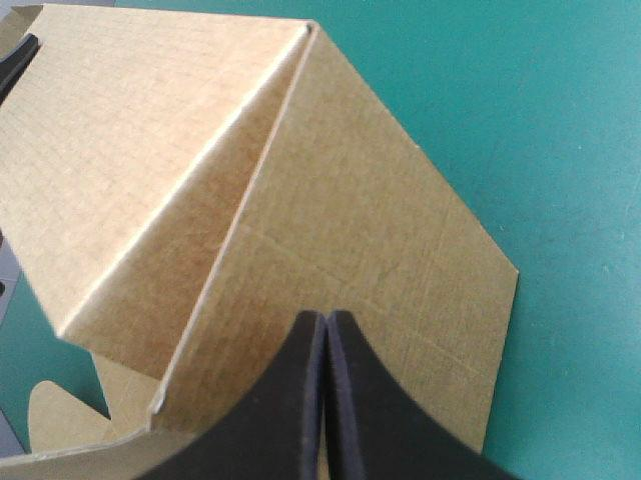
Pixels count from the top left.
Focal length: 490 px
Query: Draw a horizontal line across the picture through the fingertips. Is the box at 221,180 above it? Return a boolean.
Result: True
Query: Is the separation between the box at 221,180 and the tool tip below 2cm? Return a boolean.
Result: False
